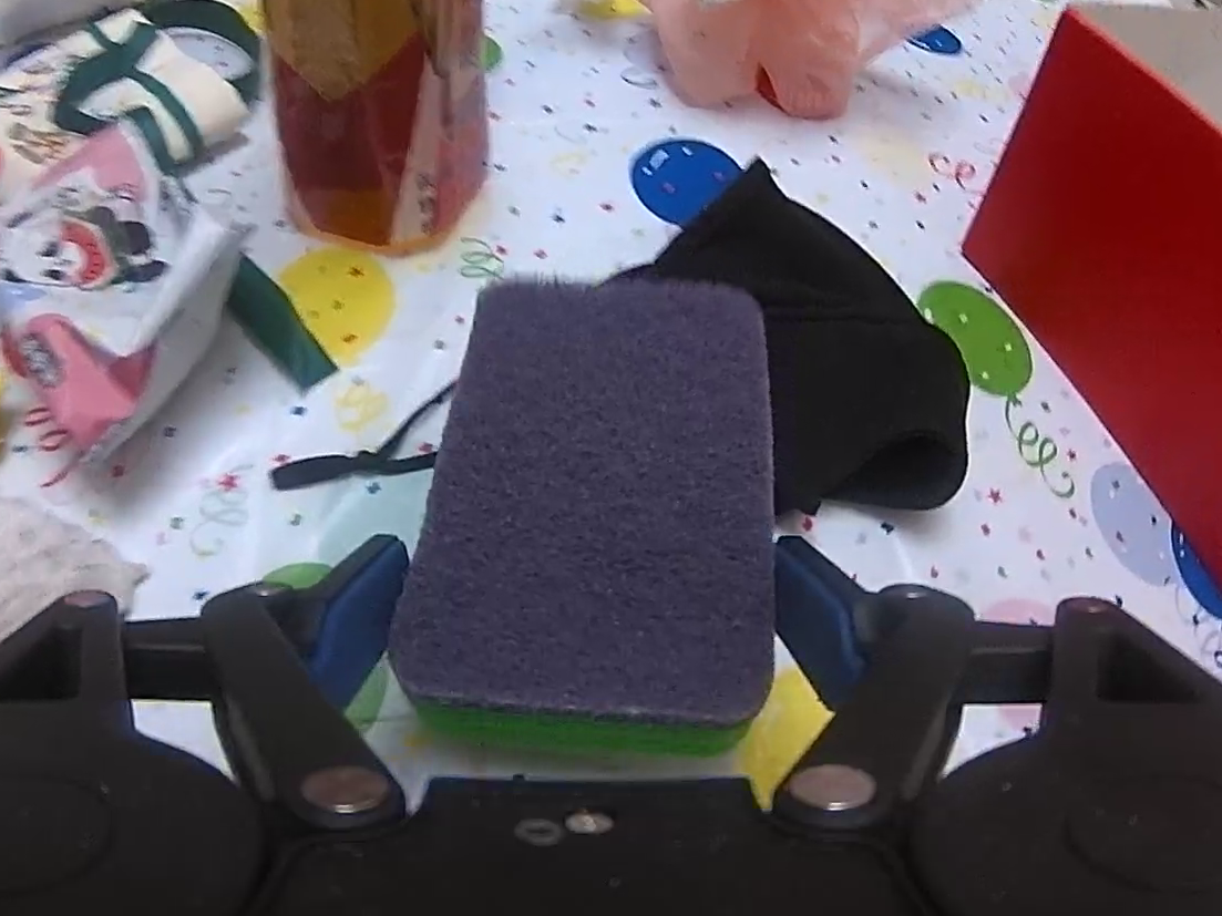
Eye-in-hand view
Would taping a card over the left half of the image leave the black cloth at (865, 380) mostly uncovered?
yes
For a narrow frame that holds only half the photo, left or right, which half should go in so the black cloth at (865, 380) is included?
right
